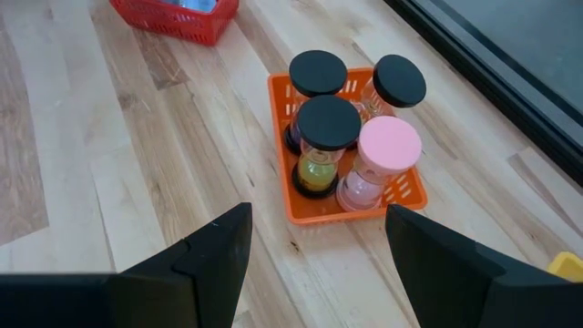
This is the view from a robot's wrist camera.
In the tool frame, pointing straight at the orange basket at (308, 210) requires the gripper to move down.
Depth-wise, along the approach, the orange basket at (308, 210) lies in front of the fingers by 15.5 centimetres.
